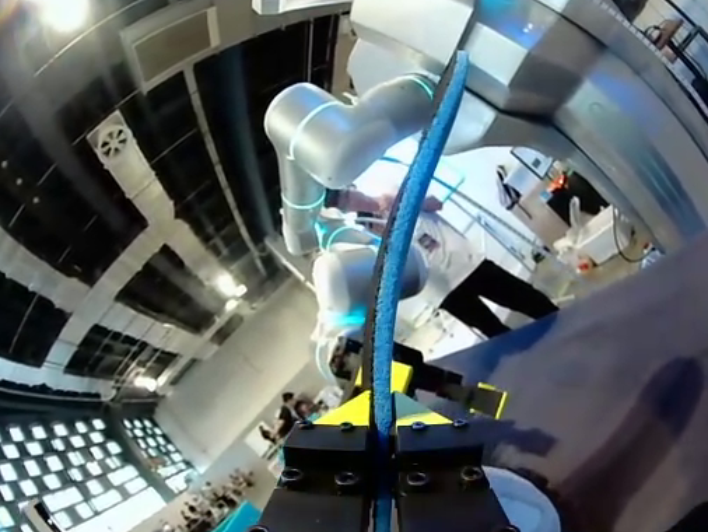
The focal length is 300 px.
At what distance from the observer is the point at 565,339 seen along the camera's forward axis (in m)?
0.293

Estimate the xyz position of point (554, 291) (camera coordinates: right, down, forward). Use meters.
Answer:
(1.659, 0.201, 2.047)

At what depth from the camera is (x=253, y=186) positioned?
534.2 cm

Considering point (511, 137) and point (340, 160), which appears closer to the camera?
point (340, 160)

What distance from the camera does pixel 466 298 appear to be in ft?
4.768

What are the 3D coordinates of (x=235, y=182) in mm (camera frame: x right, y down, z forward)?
(-2282, -1594, 5211)

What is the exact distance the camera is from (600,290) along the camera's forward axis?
0.285 meters

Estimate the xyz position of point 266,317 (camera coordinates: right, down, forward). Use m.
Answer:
(-2.057, 1.168, 6.647)

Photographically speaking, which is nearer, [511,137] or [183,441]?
[511,137]

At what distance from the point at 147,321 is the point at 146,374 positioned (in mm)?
2197

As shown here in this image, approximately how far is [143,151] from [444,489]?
5114mm

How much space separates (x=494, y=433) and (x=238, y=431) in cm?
699.2

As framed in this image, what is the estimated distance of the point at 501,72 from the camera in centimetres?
33.3

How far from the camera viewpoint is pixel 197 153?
4306mm

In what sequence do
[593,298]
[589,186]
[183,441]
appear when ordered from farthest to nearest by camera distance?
1. [183,441]
2. [589,186]
3. [593,298]

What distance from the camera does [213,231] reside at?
5.541 meters

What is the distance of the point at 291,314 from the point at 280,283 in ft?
2.652

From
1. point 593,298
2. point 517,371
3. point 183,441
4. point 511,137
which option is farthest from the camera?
point 183,441

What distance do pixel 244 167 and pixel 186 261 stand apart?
6.978 ft

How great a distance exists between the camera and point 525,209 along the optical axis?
8.184 feet

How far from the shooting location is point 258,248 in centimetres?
665.4

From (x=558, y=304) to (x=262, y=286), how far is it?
6349 millimetres
